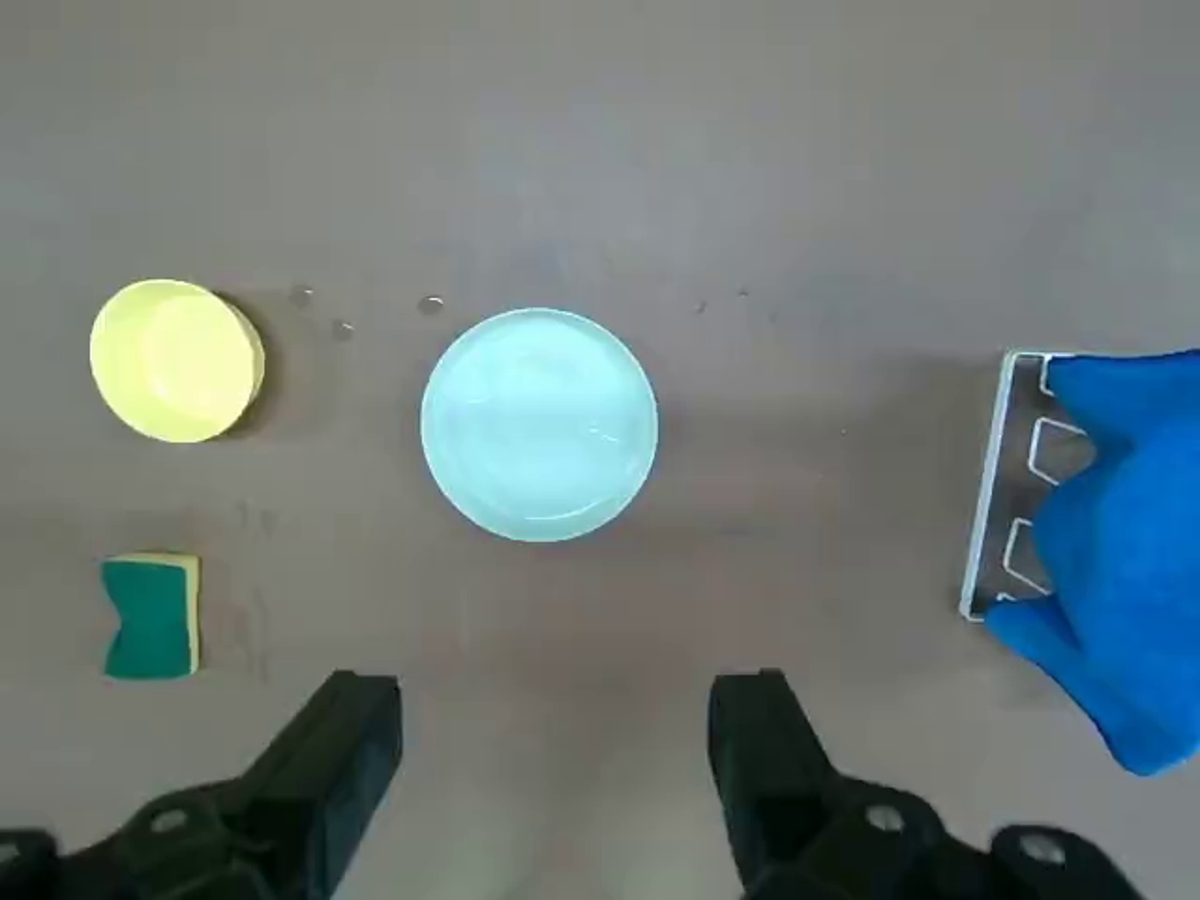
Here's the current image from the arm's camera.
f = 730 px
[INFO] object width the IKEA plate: 19 cm
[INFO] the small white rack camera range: 60 cm
